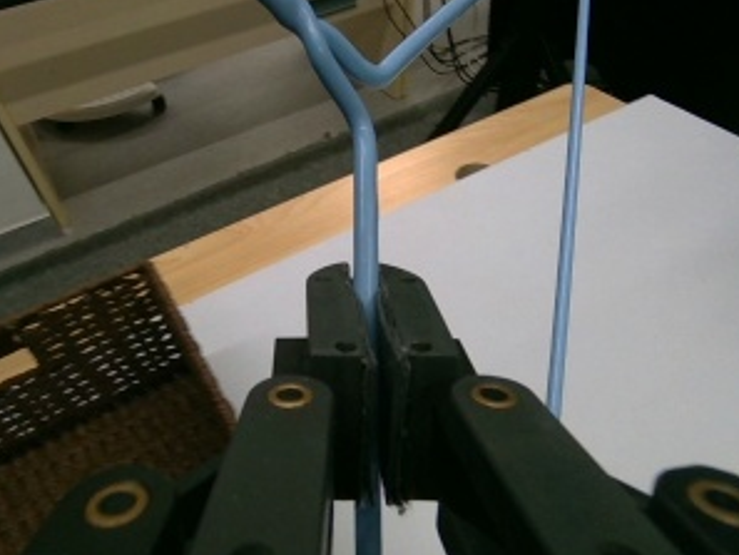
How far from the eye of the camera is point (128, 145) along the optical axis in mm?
1655

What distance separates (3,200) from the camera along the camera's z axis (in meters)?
1.25

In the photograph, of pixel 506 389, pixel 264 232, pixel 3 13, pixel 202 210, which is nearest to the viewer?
pixel 506 389

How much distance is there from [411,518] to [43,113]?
1.31 metres

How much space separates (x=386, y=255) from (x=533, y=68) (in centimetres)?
127.5

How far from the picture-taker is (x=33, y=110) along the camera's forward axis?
119.9 centimetres

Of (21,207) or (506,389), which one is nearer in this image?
(506,389)

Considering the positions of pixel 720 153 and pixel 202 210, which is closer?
pixel 720 153

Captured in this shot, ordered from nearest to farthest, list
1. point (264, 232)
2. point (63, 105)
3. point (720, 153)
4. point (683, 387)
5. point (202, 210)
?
point (683, 387) → point (264, 232) → point (720, 153) → point (63, 105) → point (202, 210)

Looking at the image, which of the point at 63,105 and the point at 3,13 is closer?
the point at 3,13

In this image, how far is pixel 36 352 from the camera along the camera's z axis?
12.85 inches

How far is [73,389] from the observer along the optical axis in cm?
36.5

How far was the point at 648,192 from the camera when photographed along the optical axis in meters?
0.56

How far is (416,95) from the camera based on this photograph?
186.0cm

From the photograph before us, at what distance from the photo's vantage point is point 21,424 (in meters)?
0.36

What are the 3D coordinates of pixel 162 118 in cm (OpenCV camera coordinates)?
(-70.1, -54.0, 176.1)

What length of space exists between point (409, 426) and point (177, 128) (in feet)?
5.99

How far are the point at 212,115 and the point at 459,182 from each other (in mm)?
1408

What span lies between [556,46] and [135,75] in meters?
1.07

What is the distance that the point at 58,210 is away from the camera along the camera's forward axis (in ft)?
4.43

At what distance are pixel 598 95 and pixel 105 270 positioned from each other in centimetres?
113.4

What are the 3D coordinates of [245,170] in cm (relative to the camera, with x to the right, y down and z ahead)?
(-36.9, -31.5, 156.0)

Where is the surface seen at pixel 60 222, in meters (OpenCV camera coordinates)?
(-0.828, -0.147, 1.361)
